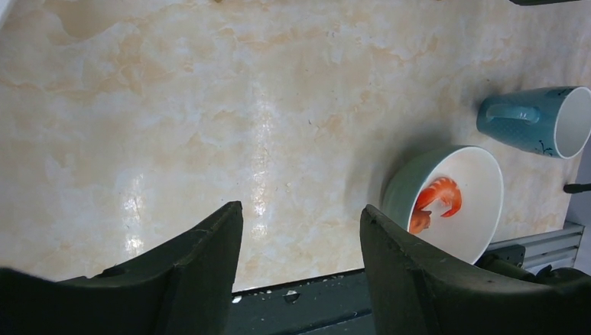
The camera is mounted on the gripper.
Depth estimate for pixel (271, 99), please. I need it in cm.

Approximately 31.1 centimetres

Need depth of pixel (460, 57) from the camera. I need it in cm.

Approximately 41.0 centimetres

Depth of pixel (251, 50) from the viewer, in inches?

Approximately 11.6 inches

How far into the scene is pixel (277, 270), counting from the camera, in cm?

Approximately 35.6 centimetres

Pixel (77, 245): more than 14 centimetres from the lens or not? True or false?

True

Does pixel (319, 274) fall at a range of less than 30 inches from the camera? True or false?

True

